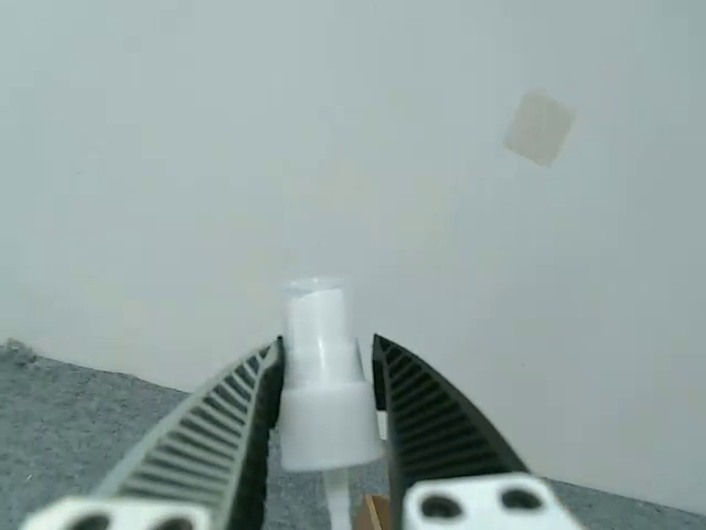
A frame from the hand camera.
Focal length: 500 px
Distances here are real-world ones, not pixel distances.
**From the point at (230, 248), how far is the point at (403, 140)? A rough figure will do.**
198 mm

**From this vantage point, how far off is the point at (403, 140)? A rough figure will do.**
468 mm

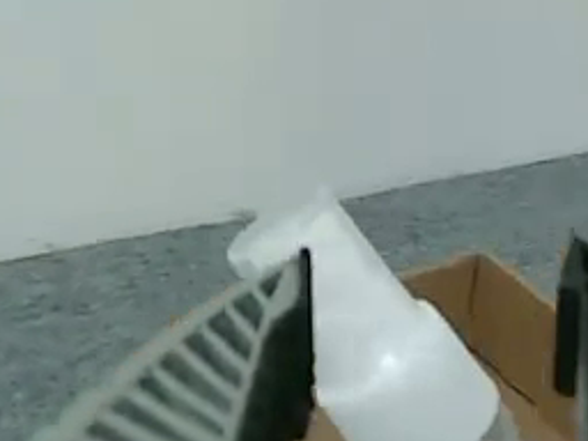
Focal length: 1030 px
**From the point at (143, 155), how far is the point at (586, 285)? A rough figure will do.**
440 mm

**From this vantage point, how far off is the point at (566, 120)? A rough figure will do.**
603 mm

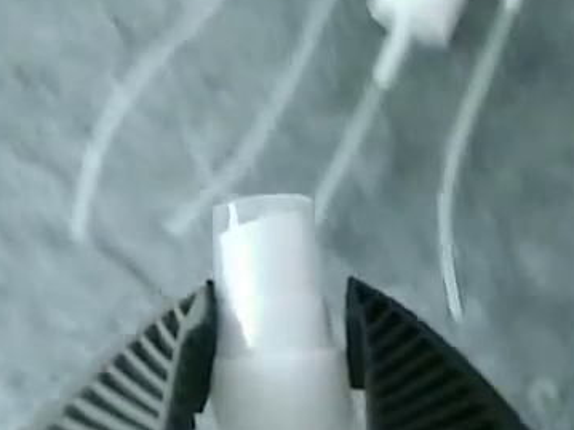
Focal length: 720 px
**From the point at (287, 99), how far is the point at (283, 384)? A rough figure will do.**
108 mm

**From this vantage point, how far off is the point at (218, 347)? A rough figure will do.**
129 mm

